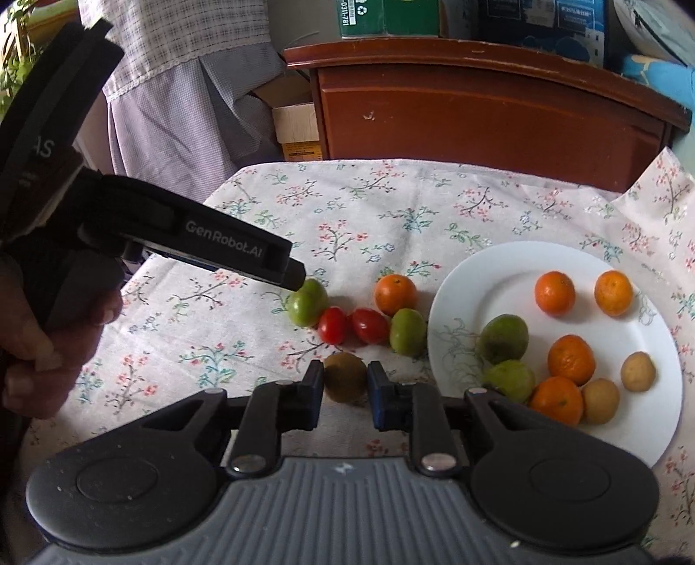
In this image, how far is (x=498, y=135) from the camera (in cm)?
30.8

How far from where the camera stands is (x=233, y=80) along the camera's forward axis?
0.456m

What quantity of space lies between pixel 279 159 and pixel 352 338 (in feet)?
1.622

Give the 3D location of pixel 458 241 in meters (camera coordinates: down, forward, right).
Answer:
(-0.045, 0.274, 0.104)

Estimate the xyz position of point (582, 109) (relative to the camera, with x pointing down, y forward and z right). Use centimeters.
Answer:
(-19.9, 23.6, 26.1)

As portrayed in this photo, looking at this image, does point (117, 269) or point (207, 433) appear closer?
point (207, 433)

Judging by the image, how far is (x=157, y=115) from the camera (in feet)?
1.488

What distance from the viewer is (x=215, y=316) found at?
0.246m

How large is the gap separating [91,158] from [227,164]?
403 millimetres

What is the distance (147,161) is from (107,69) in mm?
552

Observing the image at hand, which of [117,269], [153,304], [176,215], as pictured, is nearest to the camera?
[176,215]

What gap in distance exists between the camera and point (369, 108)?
0.340 meters

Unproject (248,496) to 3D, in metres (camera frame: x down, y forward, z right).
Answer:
(0.036, 0.047, -0.017)

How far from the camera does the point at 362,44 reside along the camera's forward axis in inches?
10.67

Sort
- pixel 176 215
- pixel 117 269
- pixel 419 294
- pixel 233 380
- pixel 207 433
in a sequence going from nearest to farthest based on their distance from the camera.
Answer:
pixel 207 433 → pixel 176 215 → pixel 117 269 → pixel 233 380 → pixel 419 294

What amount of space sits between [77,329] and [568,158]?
46.1cm

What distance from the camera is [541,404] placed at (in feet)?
0.447

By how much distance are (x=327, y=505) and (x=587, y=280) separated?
0.876 ft

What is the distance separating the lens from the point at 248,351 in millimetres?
217

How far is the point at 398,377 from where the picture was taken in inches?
7.52

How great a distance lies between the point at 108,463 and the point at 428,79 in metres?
0.387

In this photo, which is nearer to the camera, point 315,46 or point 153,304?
point 153,304

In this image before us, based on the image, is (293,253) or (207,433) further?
(293,253)
